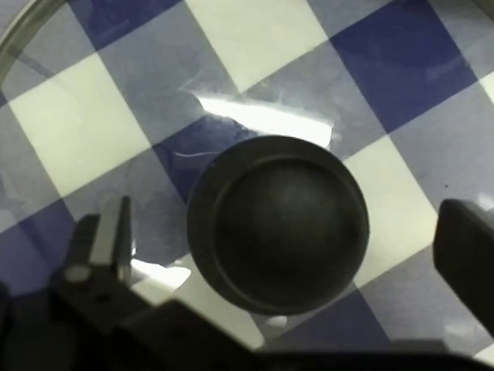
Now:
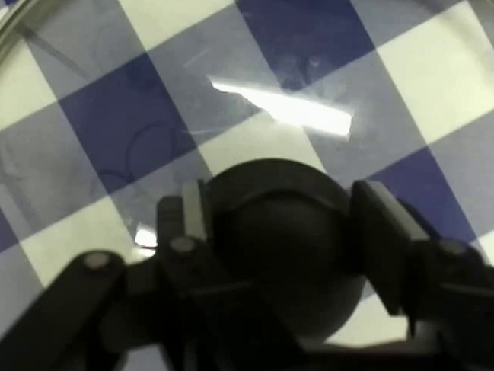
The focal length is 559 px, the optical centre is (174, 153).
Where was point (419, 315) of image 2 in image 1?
on the gripper
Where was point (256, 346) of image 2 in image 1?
on the gripper
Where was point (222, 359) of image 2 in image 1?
on the gripper
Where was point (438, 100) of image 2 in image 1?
out of view
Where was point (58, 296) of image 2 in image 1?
on the gripper
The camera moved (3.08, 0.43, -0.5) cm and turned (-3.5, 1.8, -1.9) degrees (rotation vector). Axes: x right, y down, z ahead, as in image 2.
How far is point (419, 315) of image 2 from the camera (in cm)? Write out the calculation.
In image 1: it moves with the camera, so can't triangulate
Estimated depth ≈ 12.8 cm
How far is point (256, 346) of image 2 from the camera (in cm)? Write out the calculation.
In image 1: it moves with the camera, so can't triangulate
Estimated depth ≈ 8.8 cm
